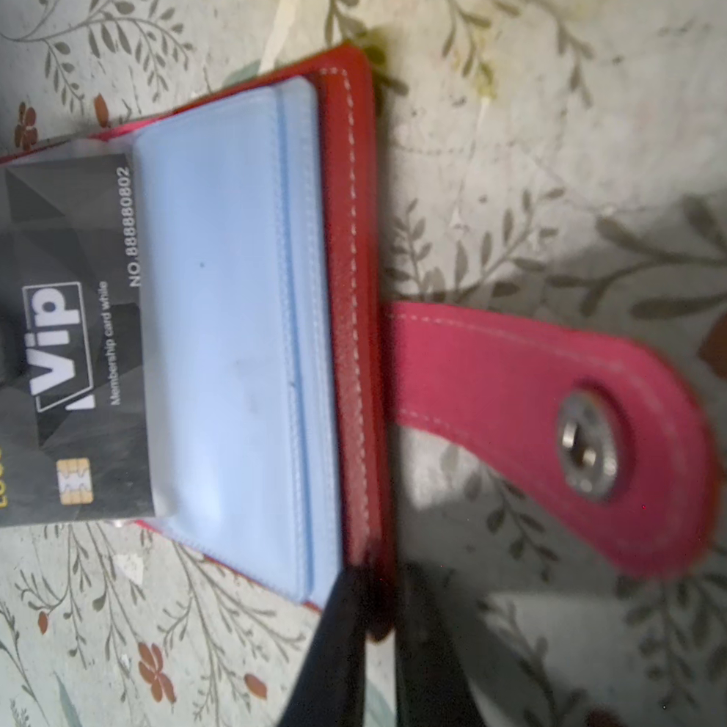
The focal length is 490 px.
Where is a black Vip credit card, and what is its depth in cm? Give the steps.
Location: (41, 257)
Edges: (30, 162), (68, 519)
Size in pixels = √((68 − 30)² + (519 − 162)²) = 359 px
Real size ≈ 8.1 cm
Distance = focal length × real size ÷ size in pixels = 490 × 8.1 ÷ 359 = 11.1 cm
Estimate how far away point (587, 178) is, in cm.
7.2
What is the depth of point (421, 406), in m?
0.089
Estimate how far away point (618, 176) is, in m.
0.070
